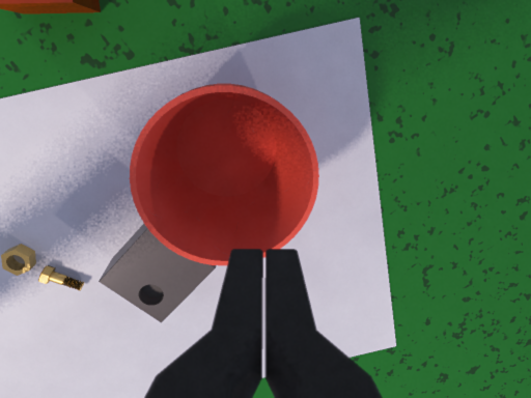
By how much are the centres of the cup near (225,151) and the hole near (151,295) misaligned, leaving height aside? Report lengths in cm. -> 11.4
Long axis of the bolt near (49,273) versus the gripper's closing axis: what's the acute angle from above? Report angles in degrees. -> 27
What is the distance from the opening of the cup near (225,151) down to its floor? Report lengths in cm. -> 7.7
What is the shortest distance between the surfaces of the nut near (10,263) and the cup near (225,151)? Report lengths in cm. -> 12.3
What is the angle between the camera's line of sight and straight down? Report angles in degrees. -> 21
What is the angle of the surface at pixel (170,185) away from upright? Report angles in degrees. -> 12
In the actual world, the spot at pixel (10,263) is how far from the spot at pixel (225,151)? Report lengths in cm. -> 18.3
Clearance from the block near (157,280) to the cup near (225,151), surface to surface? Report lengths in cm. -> 1.9
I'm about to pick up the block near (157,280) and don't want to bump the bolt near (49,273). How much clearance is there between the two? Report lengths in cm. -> 2.8
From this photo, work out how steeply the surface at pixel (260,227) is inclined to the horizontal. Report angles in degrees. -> 85
